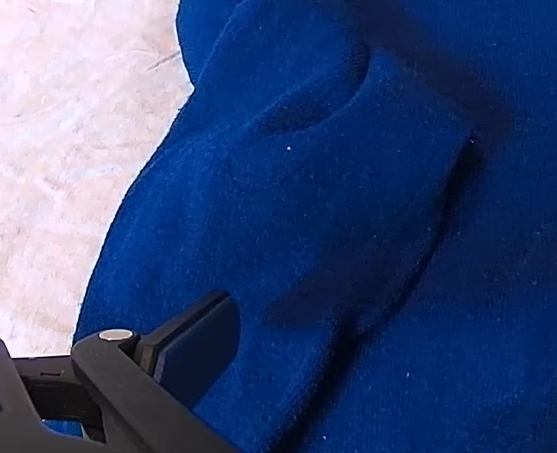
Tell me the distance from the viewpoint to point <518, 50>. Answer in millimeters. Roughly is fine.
Along the camera's viewing axis, point <518, 50> is 201 millimetres out.
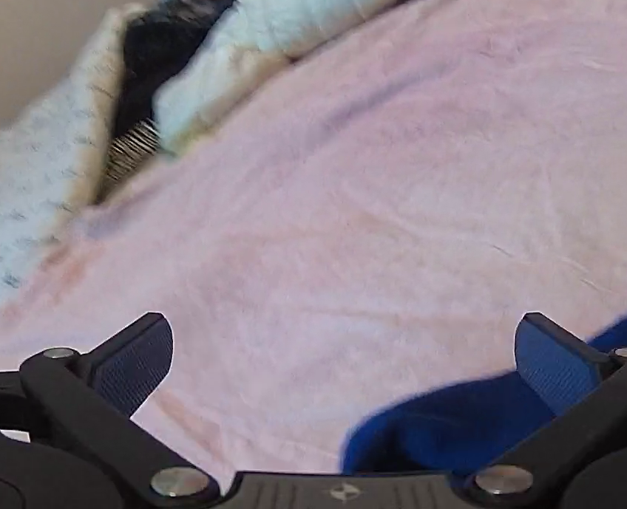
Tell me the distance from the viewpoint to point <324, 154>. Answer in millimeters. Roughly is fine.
Along the camera's viewing axis, point <324, 154> is 452 millimetres out.
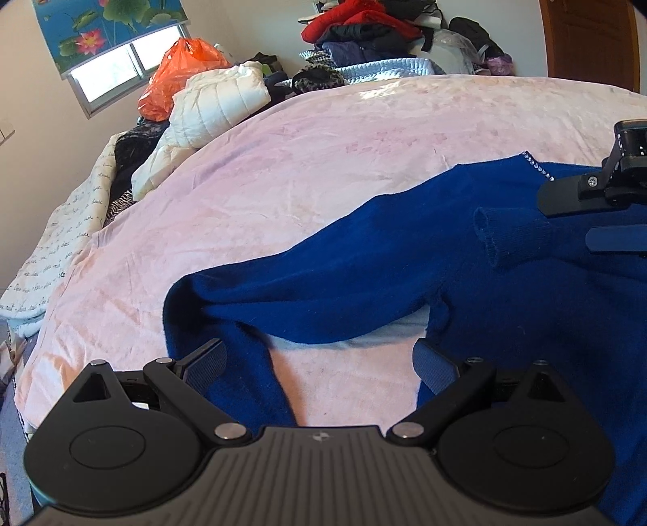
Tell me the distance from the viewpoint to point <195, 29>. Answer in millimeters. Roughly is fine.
Along the camera's viewing axis, point <195, 29> is 1830 millimetres out.
